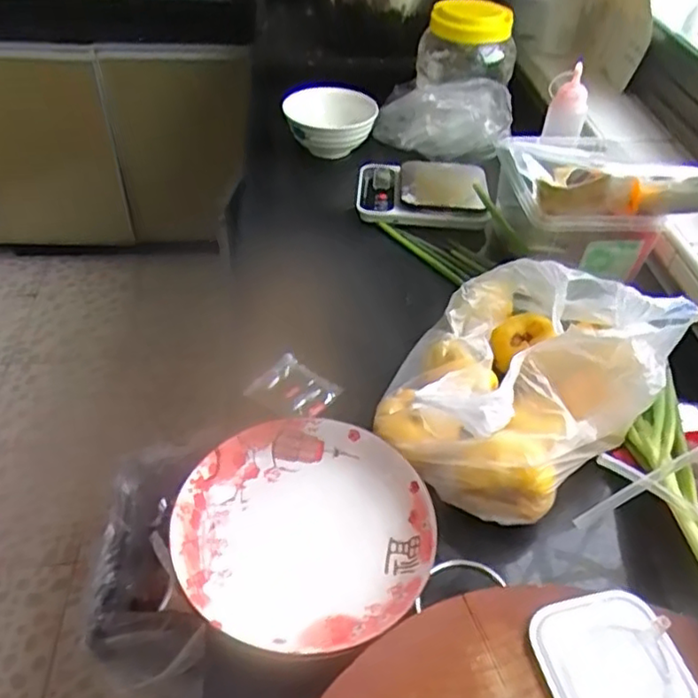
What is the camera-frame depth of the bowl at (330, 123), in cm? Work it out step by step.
Opposite edges: (281, 109), (379, 109)
Real size across the line of sight ≈ 14.6 cm
Size in the image = 379 - 281 = 98 px
Focal length ≈ 650 px
Depth = focal length · real size / size in the image = 650 · 14.6 / 98 = 96.8 cm
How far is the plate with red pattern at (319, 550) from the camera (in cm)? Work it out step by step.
Opposite edges: (169, 537), (437, 537)
Real size across the line of sight ≈ 21.6 cm
Size in the image = 437 - 169 = 268 px
Depth = focal length · real size / size in the image = 650 · 21.6 / 268 = 52.4 cm
